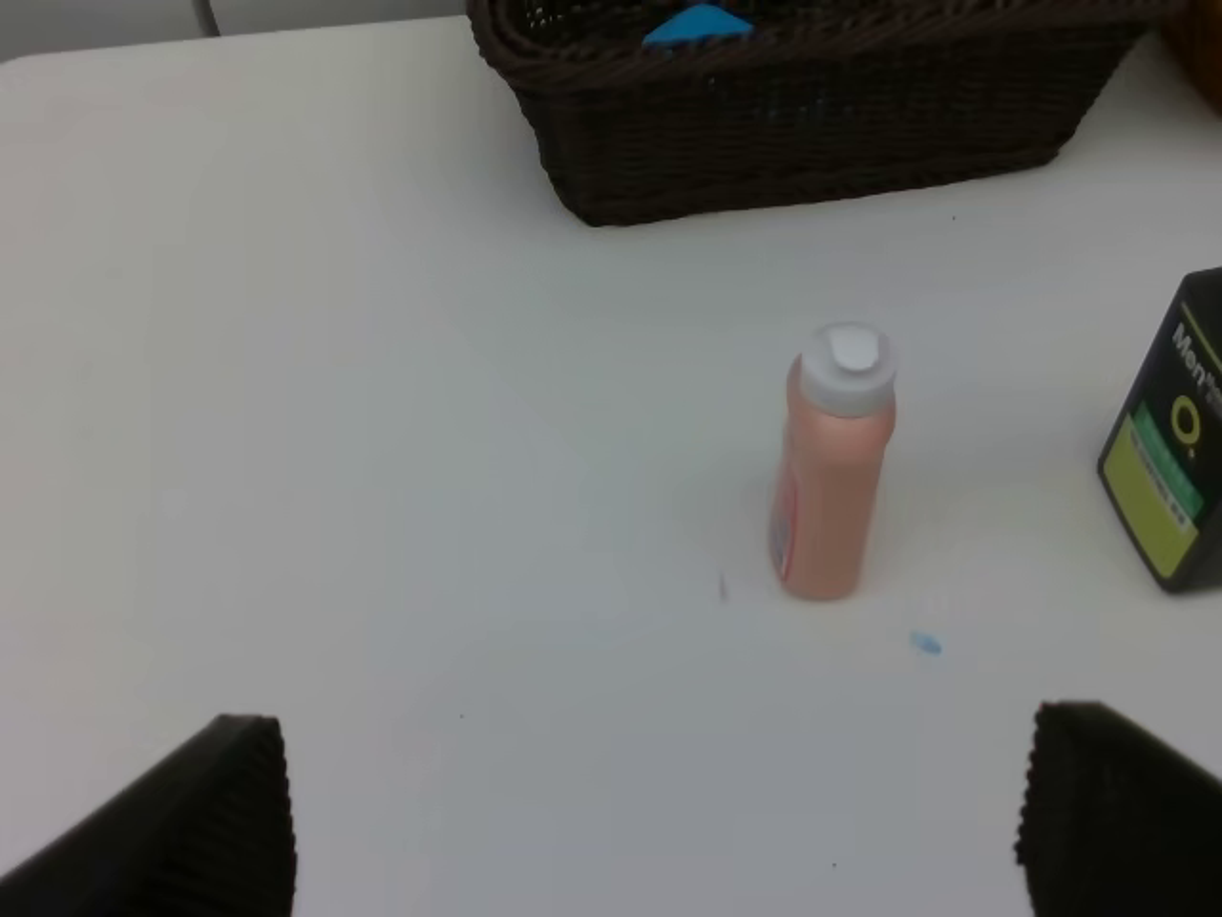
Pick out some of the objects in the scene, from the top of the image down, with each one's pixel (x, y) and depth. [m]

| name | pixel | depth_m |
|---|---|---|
| dark brown wicker basket | [821, 100] | 0.513 |
| pink bottle | [841, 398] | 0.342 |
| black box | [1159, 467] | 0.398 |

